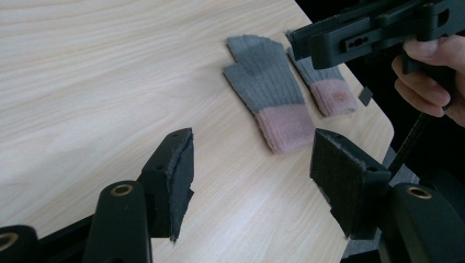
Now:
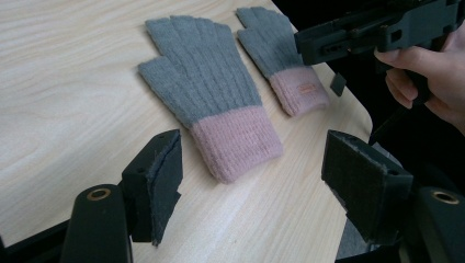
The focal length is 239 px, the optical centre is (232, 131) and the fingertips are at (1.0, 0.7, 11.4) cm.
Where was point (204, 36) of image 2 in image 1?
[265, 50]
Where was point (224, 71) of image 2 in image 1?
[278, 77]
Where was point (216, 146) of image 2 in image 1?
[275, 127]
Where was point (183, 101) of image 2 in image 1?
[252, 95]
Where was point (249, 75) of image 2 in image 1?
[296, 81]
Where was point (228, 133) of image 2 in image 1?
[282, 120]
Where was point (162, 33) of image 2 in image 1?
[238, 46]
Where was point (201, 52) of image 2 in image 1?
[263, 61]
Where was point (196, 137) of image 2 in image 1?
[261, 120]
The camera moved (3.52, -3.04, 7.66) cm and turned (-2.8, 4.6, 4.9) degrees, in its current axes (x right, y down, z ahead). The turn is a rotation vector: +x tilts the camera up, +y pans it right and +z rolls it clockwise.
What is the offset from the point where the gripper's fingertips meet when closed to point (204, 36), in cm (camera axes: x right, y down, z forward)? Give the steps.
Same point in image 1: (265, 50)
Lens distortion: small
Without the rotation = (265, 50) rotated by (2.8, -4.6, -4.9) degrees = (238, 36)
Parallax in x = 238 - 204 = 34 px
Pixels from centre = 238 - 232 = 6 px
Depth = (focal length × move right - pixels from centre × move ahead) / parallax = (239 × 3.52 - 6 × 7.66) / 34 = (841.28 - 45.96) / 34 = 795.32 / 34 = 23.4 cm
Right of the camera = (x - centre x) × depth / focal length = (204 - 232) × 23.4 / 239 = -2.7 cm
Down from the camera = (y - centre y) × depth / focal length = (36 - 131) × 23.4 / 239 = -9.3 cm
Offset = (right, down, depth) - fingertips = (-2.7, -9.3, 23.4) - (1.0, 0.7, 11.4) = (-3.7, -10.0, 12.0) cm
Between the fingers? no
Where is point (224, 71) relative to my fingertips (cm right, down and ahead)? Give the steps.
Same point in image 1: (278, 77)
Lens distortion: small
Without the rotation = (278, 77) rotated by (2.8, -4.6, -4.9) degrees = (254, 62)
Parallax in x = 254 - 224 = 30 px
Pixels from centre = 254 - 232 = 22 px
Depth = (focal length × move right - pixels from centre × move ahead) / parallax = (239 × 3.52 - 22 × 7.66) / 30 = (841.28 - 168.52) / 30 = 672.76 / 30 = 22.4 cm
Right of the camera = (x - centre x) × depth / focal length = (224 - 232) × 22.4 / 239 = -0.7 cm
Down from the camera = (y - centre y) × depth / focal length = (71 - 131) × 22.4 / 239 = -5.6 cm
Offset = (right, down, depth) - fingertips = (-0.7, -5.6, 22.4) - (1.0, 0.7, 11.4) = (-1.7, -6.3, 11.0) cm
Between the fingers? no
